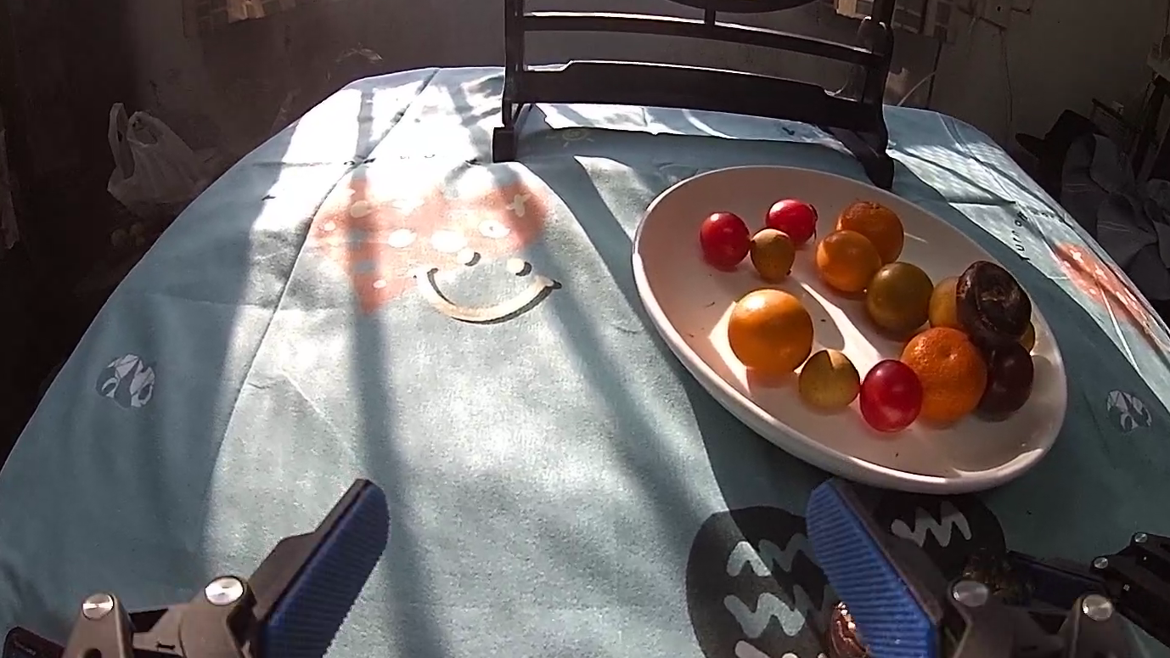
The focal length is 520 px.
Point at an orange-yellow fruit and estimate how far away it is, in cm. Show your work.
Pixel: (767, 322)
Opposite edges: (770, 289), (770, 374)
Span in pixels = 374 - 289 = 85 px
True span ~ 3.7 cm
Distance from the camera = focal length * true span / span in pixels = 520 * 3.7 / 85 = 22.6 cm
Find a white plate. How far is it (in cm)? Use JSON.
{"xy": [688, 299], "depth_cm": 26.3}
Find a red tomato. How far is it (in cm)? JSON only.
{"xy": [891, 390], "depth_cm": 19.3}
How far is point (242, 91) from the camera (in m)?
0.935
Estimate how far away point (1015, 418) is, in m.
0.203
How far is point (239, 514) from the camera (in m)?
0.166
